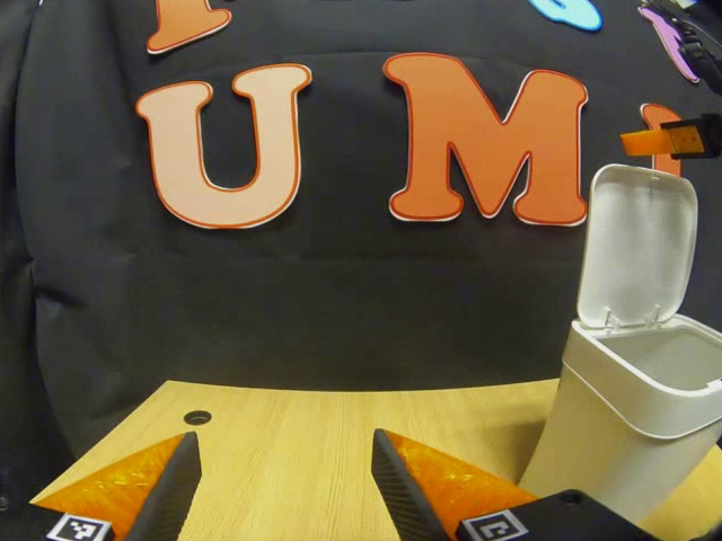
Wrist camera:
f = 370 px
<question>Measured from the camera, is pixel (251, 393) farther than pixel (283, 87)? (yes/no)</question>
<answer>Yes.</answer>
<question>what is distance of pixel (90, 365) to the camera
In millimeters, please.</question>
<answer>Roughly 541 millimetres.</answer>
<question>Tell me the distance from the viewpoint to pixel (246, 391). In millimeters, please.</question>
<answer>Roughly 657 millimetres.</answer>
